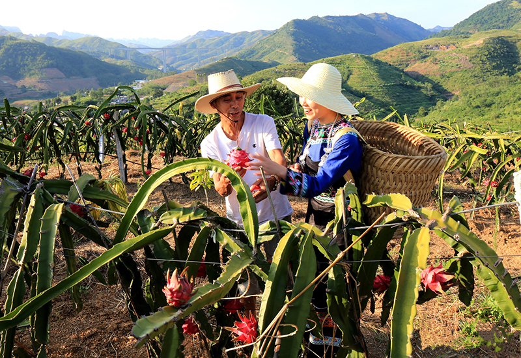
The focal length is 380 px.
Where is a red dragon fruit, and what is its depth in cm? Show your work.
Position in the image: (178, 289)
Edges: (176, 269), (178, 306)
Span in pixels = sqrt((178 - 176)**2 + (306 - 269)**2) = 37 px
Physical span ~ 12.0 cm
Depth = focal length * physical span / span in pixels = 380 * 12.0 / 37 = 123.2 cm
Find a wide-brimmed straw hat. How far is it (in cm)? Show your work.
Position in the image: (321, 88)
Edges: (277, 78), (357, 110)
Span in pixels = sqrt((357 - 277)**2 + (110 - 78)**2) = 86 px
Physical span ~ 50.2 cm
Depth = focal length * physical span / span in pixels = 380 * 50.2 / 86 = 221.8 cm
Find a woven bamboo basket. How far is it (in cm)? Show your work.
Position in the image: (398, 163)
Edges: (364, 120), (426, 202)
Span in pixels = sqrt((426 - 364)**2 + (202 - 120)**2) = 103 px
Physical span ~ 55.6 cm
Depth = focal length * physical span / span in pixels = 380 * 55.6 / 103 = 205.1 cm
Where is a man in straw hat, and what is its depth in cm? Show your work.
Position in the image: (248, 142)
Edges: (225, 71), (254, 308)
Span in pixels = sqrt((254 - 225)**2 + (308 - 71)**2) = 239 px
Physical span ~ 152.7 cm
Depth = focal length * physical span / span in pixels = 380 * 152.7 / 239 = 242.8 cm
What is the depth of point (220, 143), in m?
2.461
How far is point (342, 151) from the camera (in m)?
1.953
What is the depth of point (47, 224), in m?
1.477
